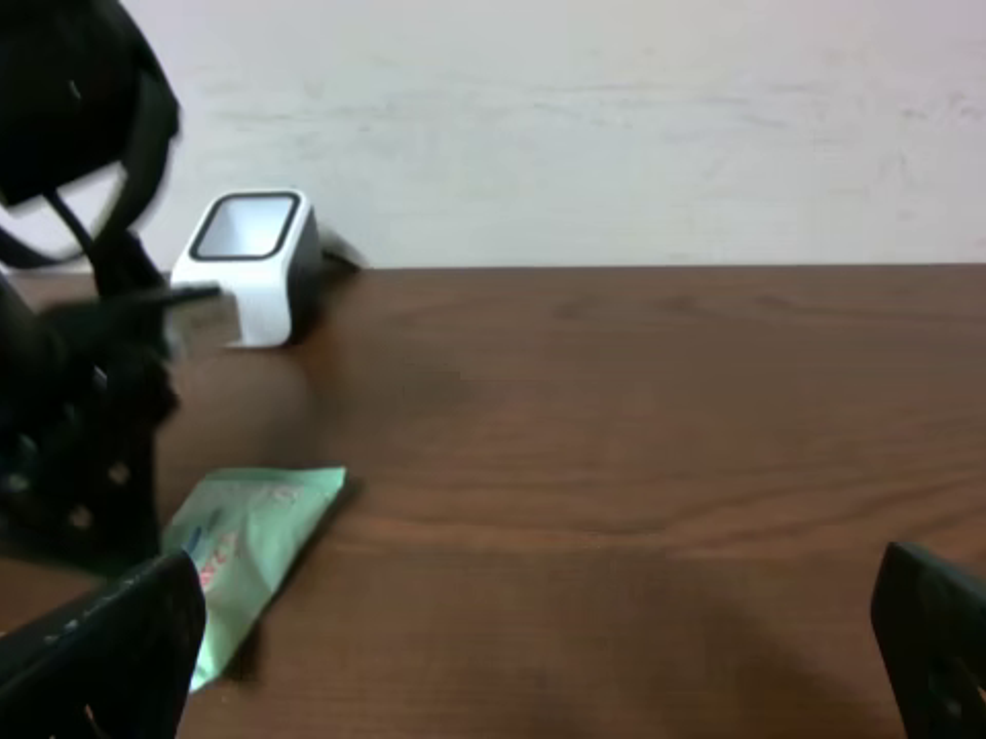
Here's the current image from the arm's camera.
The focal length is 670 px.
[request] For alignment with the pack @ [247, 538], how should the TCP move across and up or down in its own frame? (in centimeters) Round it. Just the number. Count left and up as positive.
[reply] (12, -12)
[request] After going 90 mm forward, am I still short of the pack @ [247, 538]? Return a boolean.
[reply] true
